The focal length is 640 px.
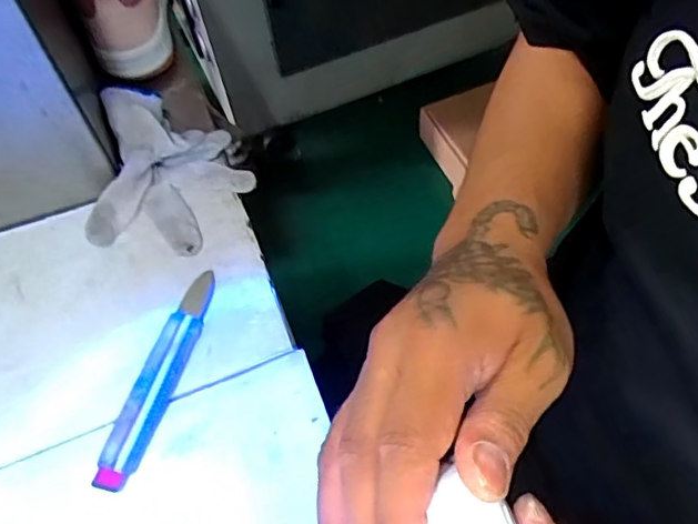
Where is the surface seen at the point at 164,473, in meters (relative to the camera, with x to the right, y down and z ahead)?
(-0.121, 0.139, 0.430)

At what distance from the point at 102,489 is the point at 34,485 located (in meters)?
0.05

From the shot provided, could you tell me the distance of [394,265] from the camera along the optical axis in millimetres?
1375

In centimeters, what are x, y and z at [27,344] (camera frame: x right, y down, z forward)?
(-23.7, 6.1, 48.7)

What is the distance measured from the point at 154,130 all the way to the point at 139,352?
0.640 ft

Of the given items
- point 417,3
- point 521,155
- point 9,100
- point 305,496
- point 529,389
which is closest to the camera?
point 529,389

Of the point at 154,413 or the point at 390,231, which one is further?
the point at 390,231

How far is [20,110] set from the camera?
46.4 centimetres

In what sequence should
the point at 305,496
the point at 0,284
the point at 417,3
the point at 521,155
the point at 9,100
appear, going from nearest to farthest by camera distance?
1. the point at 521,155
2. the point at 305,496
3. the point at 9,100
4. the point at 0,284
5. the point at 417,3

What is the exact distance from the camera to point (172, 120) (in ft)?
2.05

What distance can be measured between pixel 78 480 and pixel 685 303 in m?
0.39

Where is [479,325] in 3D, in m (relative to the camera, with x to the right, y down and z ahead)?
(0.051, 0.025, 0.246)

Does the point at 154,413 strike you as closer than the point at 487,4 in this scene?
Yes

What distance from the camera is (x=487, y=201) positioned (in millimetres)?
317

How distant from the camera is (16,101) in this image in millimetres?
458

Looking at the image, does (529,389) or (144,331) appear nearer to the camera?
(529,389)

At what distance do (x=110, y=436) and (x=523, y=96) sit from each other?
13.70 inches

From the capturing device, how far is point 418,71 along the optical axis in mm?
1506

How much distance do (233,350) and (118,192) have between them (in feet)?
0.55

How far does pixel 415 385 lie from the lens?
0.23 metres

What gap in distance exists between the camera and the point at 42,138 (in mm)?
489

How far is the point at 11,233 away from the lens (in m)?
0.54

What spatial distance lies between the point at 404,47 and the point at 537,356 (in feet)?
4.17
